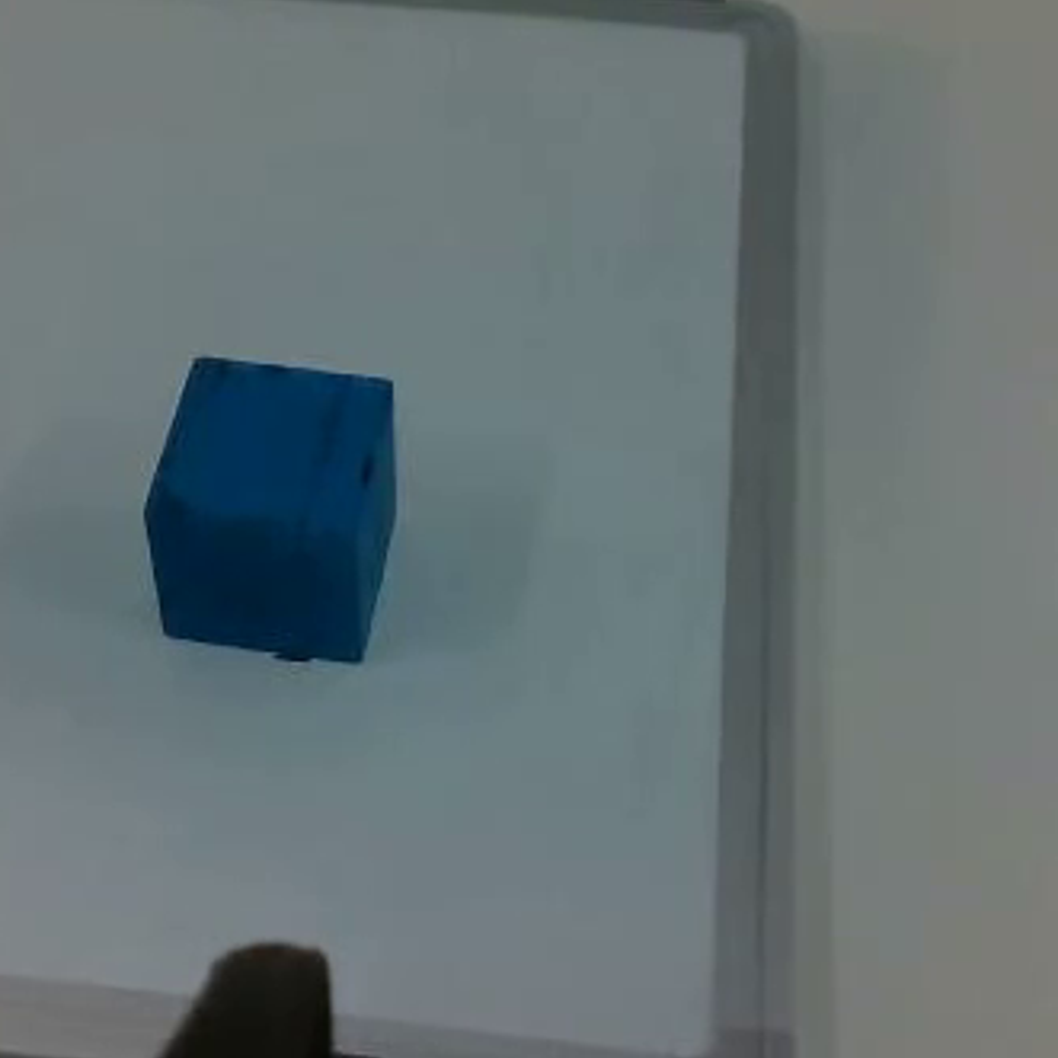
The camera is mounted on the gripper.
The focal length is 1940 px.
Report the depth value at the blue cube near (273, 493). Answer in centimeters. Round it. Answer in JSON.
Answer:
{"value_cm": 43}
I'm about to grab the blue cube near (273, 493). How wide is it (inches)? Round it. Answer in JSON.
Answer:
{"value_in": 2}
